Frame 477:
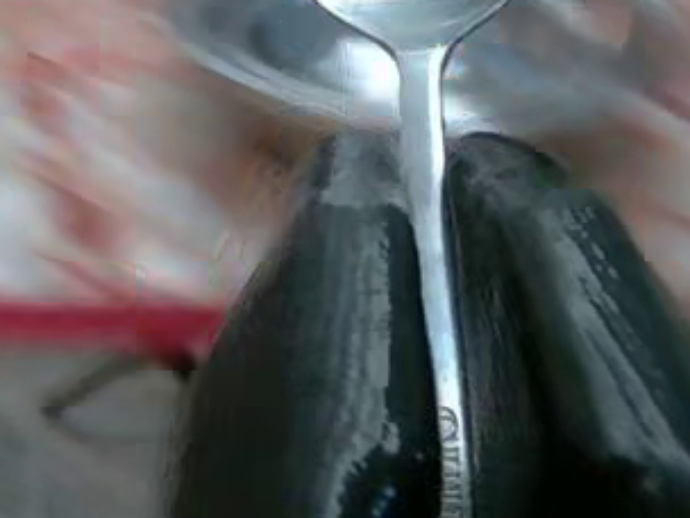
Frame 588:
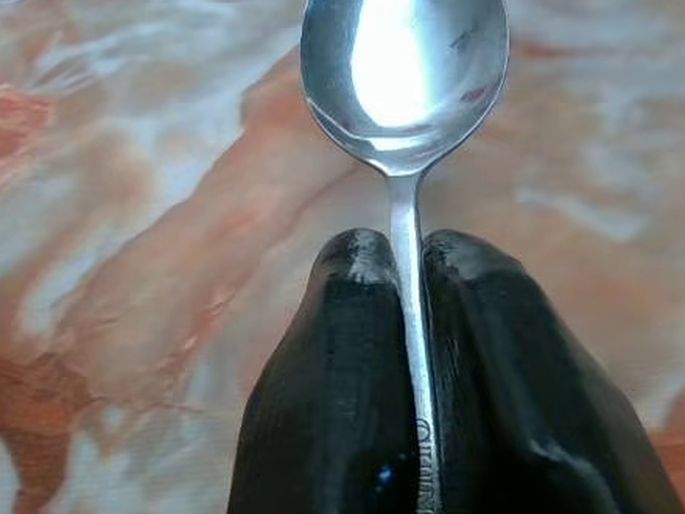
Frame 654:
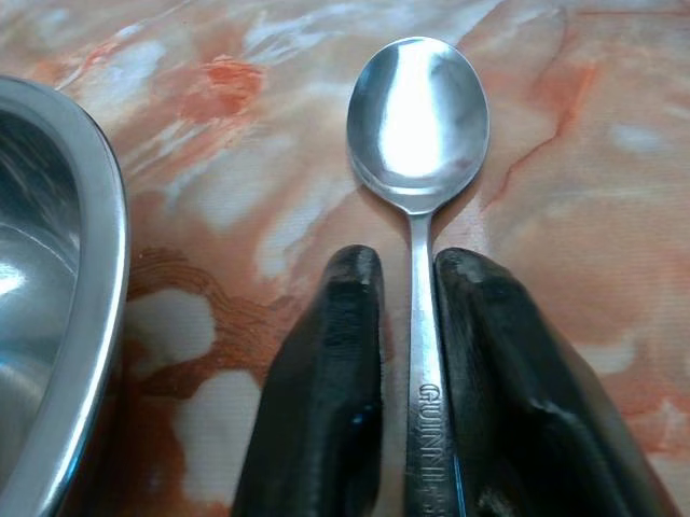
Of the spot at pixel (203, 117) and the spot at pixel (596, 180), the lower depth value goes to the spot at pixel (596, 180).
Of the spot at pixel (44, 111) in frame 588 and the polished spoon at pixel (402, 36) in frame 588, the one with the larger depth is the spot at pixel (44, 111) in frame 588.
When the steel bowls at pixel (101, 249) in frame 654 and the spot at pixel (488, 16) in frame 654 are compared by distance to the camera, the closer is the steel bowls at pixel (101, 249) in frame 654.
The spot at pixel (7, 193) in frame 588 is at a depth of 7 in.
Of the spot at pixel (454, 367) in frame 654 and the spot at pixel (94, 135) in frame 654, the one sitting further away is the spot at pixel (94, 135) in frame 654.
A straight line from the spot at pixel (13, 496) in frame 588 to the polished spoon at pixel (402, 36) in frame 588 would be 5 in long.
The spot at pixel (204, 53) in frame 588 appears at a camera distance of 8 in.
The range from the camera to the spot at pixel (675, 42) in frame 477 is 13 in.
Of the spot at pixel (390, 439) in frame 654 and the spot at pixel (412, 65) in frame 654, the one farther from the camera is the spot at pixel (412, 65) in frame 654.
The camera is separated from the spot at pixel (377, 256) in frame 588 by 4 in.
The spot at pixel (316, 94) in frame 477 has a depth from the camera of 10 in.
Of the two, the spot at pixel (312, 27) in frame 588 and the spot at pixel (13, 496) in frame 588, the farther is the spot at pixel (312, 27) in frame 588.
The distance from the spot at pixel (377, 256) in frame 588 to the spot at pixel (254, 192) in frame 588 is 3 in.
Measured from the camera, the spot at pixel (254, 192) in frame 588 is 6 in away.
